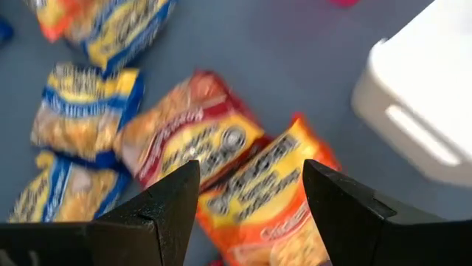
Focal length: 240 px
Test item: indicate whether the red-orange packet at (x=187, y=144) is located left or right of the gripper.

left

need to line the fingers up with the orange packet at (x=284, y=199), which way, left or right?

right

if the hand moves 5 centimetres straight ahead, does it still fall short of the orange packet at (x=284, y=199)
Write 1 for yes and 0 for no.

1

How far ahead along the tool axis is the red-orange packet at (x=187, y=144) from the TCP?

about 10.9 centimetres

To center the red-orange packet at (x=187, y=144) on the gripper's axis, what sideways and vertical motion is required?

5.5 centimetres to the left, 3.4 centimetres down

